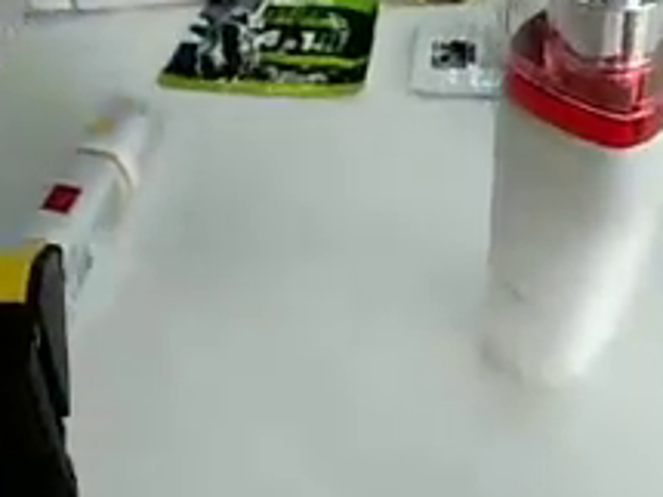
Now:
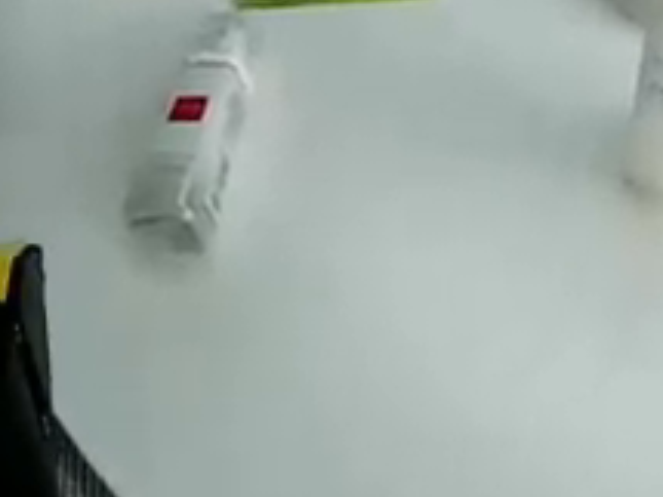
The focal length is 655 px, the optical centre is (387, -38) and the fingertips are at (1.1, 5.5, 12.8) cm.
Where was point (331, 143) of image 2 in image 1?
[202, 259]
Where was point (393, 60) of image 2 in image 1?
[291, 172]
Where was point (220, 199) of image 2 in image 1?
[76, 300]
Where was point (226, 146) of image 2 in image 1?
[93, 243]
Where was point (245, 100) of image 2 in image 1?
[126, 196]
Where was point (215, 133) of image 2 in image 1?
[80, 230]
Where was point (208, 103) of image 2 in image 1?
[80, 196]
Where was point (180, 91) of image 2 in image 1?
[60, 178]
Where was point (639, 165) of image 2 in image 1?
[498, 340]
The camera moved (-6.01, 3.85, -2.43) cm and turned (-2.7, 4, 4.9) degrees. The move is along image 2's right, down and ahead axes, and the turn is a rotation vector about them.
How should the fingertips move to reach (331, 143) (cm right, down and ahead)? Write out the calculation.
Match in image 1: (202, 259)
Lens distortion: too large to triangulate
Depth ≈ 26.6 cm
Right of the camera ≈ -2.3 cm
Down from the camera ≈ 7.6 cm
From the fingertips = (right, down, depth) - fingertips = (-2.3, 7.6, 26.6) - (1.1, 5.5, 12.8) = (-3.4, 2.1, 13.8) cm
Between the fingers? no
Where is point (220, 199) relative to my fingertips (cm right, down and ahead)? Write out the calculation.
Match in image 1: (76, 300)
Lens distortion: too large to triangulate
Depth ≈ 23.5 cm
Right of the camera ≈ -6.4 cm
Down from the camera ≈ 9.1 cm
From the fingertips = (right, down, depth) - fingertips = (-6.4, 9.1, 23.5) - (1.1, 5.5, 12.8) = (-7.5, 3.6, 10.7) cm
Between the fingers? no
